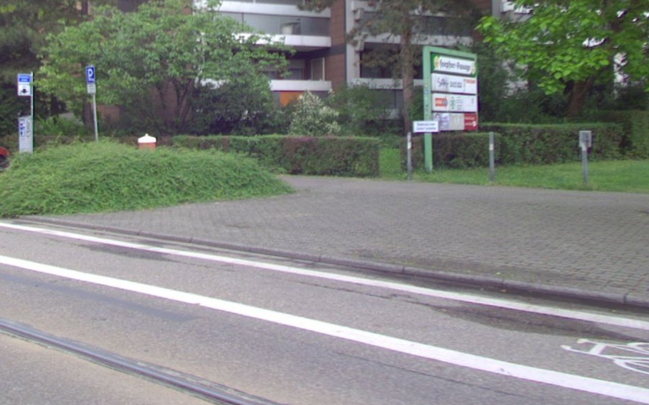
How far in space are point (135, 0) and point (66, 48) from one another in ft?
22.7

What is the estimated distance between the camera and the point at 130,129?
26437 millimetres

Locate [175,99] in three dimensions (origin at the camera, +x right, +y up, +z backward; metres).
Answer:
(-5.64, 3.78, -25.75)

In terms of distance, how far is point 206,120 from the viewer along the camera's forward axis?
21410 millimetres

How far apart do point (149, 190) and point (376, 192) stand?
4.37m

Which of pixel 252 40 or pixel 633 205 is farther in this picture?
pixel 252 40

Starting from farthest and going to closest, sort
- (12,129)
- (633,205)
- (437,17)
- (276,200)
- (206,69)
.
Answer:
1. (12,129)
2. (437,17)
3. (206,69)
4. (276,200)
5. (633,205)

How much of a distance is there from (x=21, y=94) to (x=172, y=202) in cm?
1328

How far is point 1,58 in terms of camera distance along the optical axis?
26.7 m

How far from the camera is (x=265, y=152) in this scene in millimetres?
17984

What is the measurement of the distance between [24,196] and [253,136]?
1133cm

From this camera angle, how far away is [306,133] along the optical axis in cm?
2065

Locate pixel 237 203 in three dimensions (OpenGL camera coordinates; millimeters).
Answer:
(-1579, -23, -12590)

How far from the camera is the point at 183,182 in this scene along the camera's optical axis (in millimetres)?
12913

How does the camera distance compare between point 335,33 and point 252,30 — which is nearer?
point 252,30

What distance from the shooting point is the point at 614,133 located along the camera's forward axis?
20.1 metres

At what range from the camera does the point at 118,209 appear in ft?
38.9

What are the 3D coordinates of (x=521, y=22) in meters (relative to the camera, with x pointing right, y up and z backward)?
(6.17, 5.61, -22.99)

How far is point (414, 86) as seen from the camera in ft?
79.0

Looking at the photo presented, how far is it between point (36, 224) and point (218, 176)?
3.72 metres

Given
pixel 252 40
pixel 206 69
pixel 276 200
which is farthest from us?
pixel 252 40

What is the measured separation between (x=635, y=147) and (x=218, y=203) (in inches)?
527
